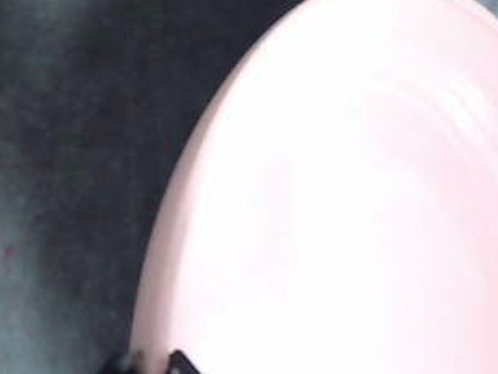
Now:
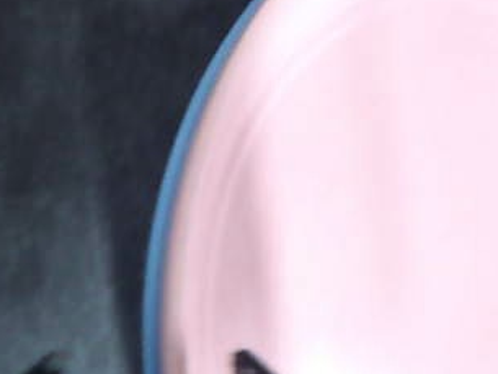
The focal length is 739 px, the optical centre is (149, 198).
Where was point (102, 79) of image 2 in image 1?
[148, 77]
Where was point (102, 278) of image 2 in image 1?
[134, 215]
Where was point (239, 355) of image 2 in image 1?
on the gripper
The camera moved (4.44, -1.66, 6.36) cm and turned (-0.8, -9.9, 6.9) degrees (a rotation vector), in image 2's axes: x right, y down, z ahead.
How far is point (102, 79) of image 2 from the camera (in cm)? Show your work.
In image 1: (148, 77)
Lens distortion: small
With the camera's turn undone = (148, 77) rotated by (0.8, 9.9, -6.9) degrees = (261, 58)
Shift in x = 261 − 102 = 159 px
Pixels from centre = 261 − 149 = 112 px
Depth = (focal length × move right − pixels from centre × move ahead) ÷ shift = (739 × 4.44 − 112 × 6.36) ÷ 159 = (3281.16 − 712.32) ÷ 159 = 2568.84 ÷ 159 = 16.2 cm
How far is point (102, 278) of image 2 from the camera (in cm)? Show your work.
In image 1: (134, 215)
Lens distortion: small
With the camera's turn undone = (134, 215) rotated by (0.8, 9.9, -6.9) degrees = (264, 199)
Shift in x = 264 − 102 = 162 px
Pixels from centre = 264 − 149 = 115 px
Depth = (focal length × move right − pixels from centre × move ahead) ÷ shift = (739 × 4.44 − 115 × 6.36) ÷ 162 = (3281.16 − 731.4) ÷ 162 = 2549.76 ÷ 162 = 15.7 cm
